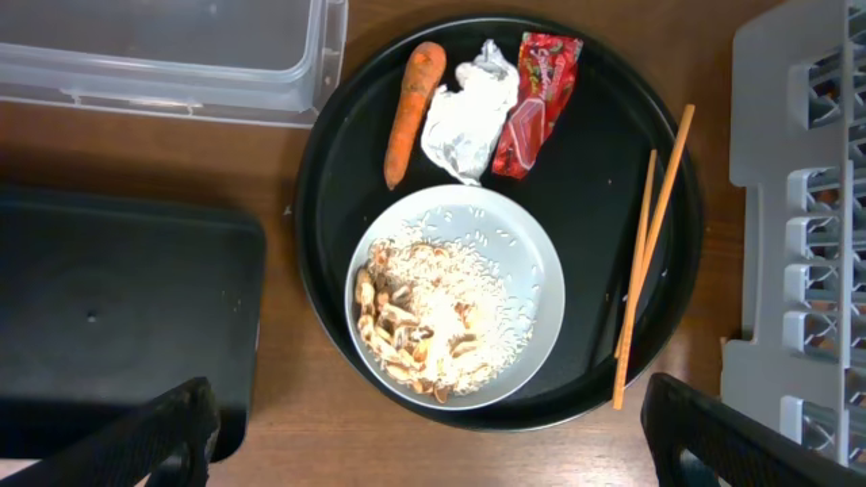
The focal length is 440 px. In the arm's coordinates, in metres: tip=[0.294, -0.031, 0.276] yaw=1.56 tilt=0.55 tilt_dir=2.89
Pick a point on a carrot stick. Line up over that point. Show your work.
Carrot stick: pixel (409, 108)
Spot straight below the gripper: (385, 311)
Offset right in the picture ≈ 0.016 m
Offset up in the picture ≈ 0.167 m
Picture right, in the arm's axes = (cos(yaw), sin(yaw)) = (cos(1.56), sin(1.56)) = (0.011, 1.000)
Picture up, in the arm's axes = (-sin(yaw), cos(yaw)) = (-1.000, 0.011)
Move = offset right · picture right + offset up · picture up = 0.016 · (0.011, 1.000) + 0.167 · (-1.000, 0.011) = (-0.167, 0.018) m
Target = tip + move = (0.294, -0.031) + (-0.167, 0.018) = (0.127, -0.013) m
Distance to move = √((-0.167)² + 0.018²) = 0.168 m
Lined up before moving (within 0.02 m)? 0.168 ≥ 0.02, so no
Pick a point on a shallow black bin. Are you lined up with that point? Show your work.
Shallow black bin: pixel (123, 311)
Spot straight below the gripper: (385, 311)
Offset right in the picture ≈ -0.208 m
Offset up in the picture ≈ -0.004 m
Picture right, in the arm's axes = (cos(yaw), sin(yaw)) = (cos(1.56), sin(1.56)) = (0.011, 1.000)
Picture up, in the arm's axes = (-sin(yaw), cos(yaw)) = (-1.000, 0.011)
Move = offset right · picture right + offset up · picture up = -0.208 · (0.011, 1.000) + (-0.004) · (-1.000, 0.011) = (0.002, -0.208) m
Target = tip + move = (0.294, -0.031) + (0.002, -0.208) = (0.296, -0.239) m
Distance to move = √(0.002² + (-0.208)²) = 0.208 m
Lined up (within 0.02 m)? 0.208 ≥ 0.02, so no
